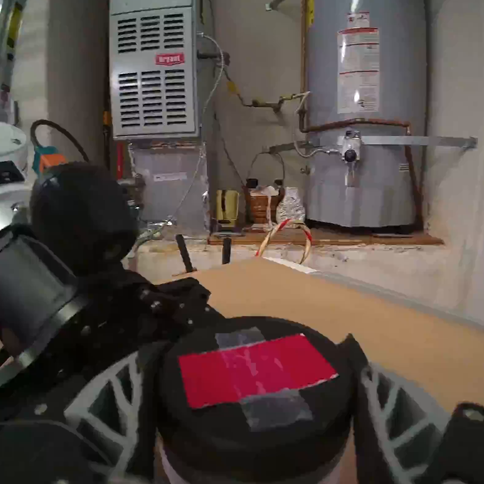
The black lid at 212,440 has a width of 2.5 inches.
The distance separating the black lid at 212,440 and the paint jar at 256,393 is roughly 0.8 inches.
